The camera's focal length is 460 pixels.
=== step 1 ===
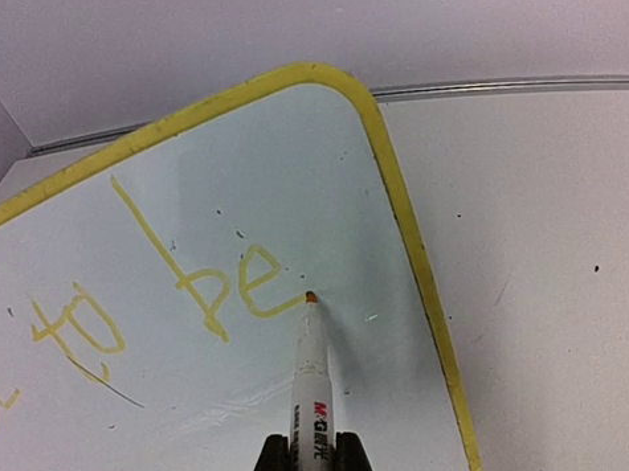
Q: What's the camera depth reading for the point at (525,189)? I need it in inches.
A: Approx. 13.2 inches
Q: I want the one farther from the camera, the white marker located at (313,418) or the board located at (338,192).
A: The board
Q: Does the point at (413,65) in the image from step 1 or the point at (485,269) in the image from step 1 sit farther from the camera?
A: The point at (413,65) in the image from step 1
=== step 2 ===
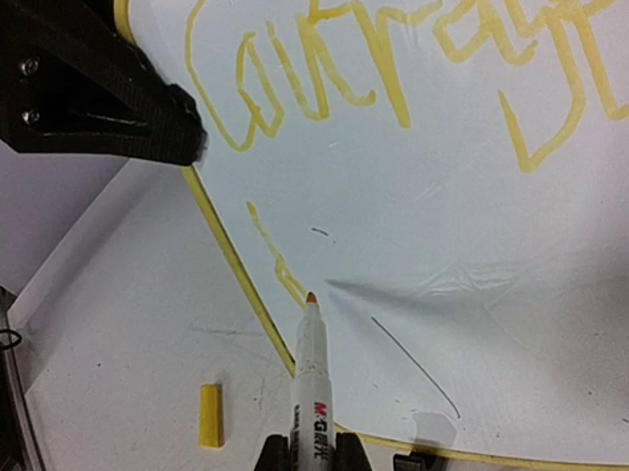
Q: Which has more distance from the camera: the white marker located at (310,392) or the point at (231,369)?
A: The point at (231,369)
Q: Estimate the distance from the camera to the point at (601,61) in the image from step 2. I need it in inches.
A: Approx. 2.9 inches
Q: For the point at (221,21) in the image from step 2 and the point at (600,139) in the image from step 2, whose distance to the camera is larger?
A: The point at (221,21) in the image from step 2
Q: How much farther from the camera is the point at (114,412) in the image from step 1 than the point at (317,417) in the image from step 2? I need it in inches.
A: 1.9 inches
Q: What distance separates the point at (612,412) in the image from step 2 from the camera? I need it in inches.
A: Approx. 4.8 inches
